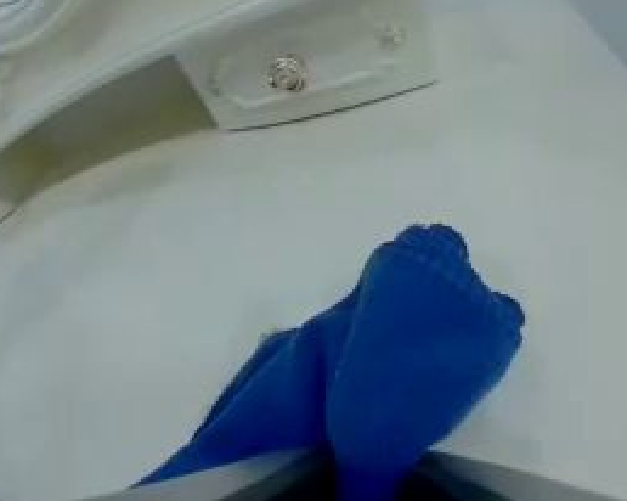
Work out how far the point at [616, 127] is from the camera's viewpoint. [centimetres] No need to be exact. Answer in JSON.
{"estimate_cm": 15}
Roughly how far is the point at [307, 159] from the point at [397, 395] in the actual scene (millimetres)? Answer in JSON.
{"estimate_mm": 172}
